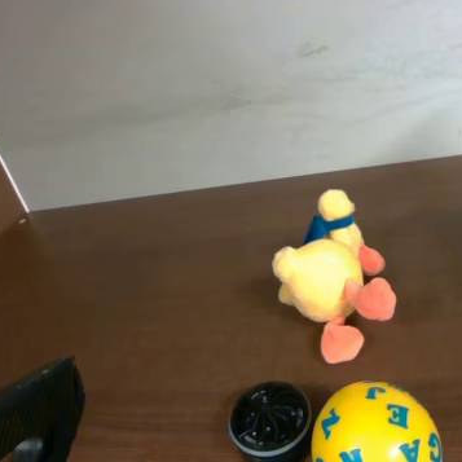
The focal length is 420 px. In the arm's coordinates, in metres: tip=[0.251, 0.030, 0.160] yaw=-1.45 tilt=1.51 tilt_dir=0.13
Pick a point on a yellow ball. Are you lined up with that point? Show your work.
Yellow ball: at (375, 427)
Going straight down, the gripper lands: below the image
Offset right in the image ≈ 0.026 m
Offset up in the image ≈ 0.066 m
Image right, in the arm's axes = (cos(yaw), sin(yaw)) = (cos(-1.45), sin(-1.45)) = (0.121, -0.993)
Image up, in the arm's axes = (-sin(yaw), cos(yaw)) = (0.993, 0.121)
Move = offset right * image right + offset up * image up = 0.026 * (0.121, -0.993) + 0.066 * (0.993, 0.121) = (0.069, -0.018) m
Target = tip + move = (0.251, 0.030) + (0.069, -0.018) = (0.320, 0.012) m
Length of the move = sqrt(0.069^2 + (-0.018)^2) = 0.071 m
Lined up (within 0.02 m)? 0.071 >= 0.02, so no
